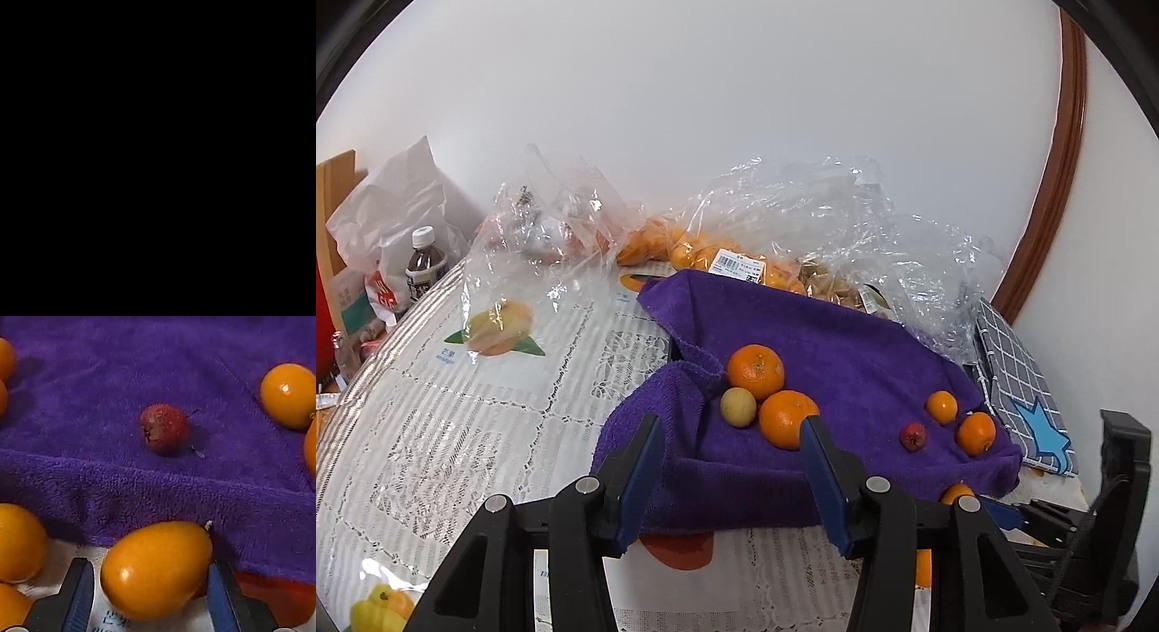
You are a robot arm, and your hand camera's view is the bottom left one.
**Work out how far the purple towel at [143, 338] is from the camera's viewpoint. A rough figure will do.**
about 26 cm

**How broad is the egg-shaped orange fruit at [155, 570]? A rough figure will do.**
about 4 cm

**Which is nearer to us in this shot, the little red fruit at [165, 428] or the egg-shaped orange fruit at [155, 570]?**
the egg-shaped orange fruit

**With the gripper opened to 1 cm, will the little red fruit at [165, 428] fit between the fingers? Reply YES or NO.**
NO

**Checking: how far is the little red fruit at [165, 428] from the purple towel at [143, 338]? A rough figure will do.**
about 13 cm

